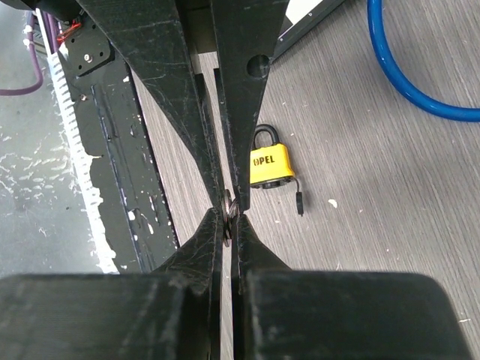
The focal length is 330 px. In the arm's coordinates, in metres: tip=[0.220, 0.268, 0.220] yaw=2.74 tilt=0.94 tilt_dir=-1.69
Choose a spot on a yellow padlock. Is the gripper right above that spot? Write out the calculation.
Yellow padlock: pixel (272, 174)
Spot straight below the gripper: (300, 199)
Error right in the picture ≈ -0.026 m
Error up in the picture ≈ 0.025 m
Picture right, in the arm's axes = (cos(yaw), sin(yaw)) = (cos(2.74), sin(2.74)) = (-0.920, 0.391)
Picture up, in the arm's axes = (-sin(yaw), cos(yaw)) = (-0.391, -0.920)
Move = error right · picture right + error up · picture up = -0.026 · (-0.920, 0.391) + 0.025 · (-0.391, -0.920) = (0.014, -0.033) m
Target = tip + move = (0.220, 0.268) + (0.014, -0.033) = (0.234, 0.235) m
Length of the move = √(0.014² + (-0.033)²) = 0.036 m
Lined up (within 0.02 m)? 0.036 ≥ 0.02, so no
